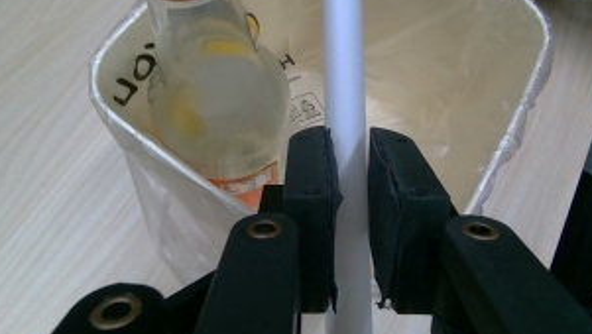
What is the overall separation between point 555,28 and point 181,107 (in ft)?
1.160

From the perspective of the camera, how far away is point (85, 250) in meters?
0.286

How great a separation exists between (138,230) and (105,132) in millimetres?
81

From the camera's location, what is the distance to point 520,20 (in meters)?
0.192

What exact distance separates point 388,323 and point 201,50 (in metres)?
0.211

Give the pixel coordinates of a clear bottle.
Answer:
(211,93)

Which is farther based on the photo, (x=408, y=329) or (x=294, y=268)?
(x=408, y=329)

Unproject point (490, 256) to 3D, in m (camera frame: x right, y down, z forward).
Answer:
(0.030, 0.014, 0.064)

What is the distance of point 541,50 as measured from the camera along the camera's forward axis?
179 mm

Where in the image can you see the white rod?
(345, 55)

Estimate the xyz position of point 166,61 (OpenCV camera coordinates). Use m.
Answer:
(-0.047, -0.038, 0.153)

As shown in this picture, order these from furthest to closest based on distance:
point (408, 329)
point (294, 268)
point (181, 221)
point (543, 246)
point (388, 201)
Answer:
point (543, 246), point (408, 329), point (181, 221), point (388, 201), point (294, 268)

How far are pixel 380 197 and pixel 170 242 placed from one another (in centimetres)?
12.3

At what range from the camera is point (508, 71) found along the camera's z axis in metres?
0.196

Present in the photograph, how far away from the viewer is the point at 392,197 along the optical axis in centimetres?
8.1

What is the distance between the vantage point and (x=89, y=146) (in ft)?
1.025

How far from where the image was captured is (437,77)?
0.838ft

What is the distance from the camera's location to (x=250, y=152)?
185 millimetres

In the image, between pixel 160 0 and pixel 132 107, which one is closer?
pixel 160 0
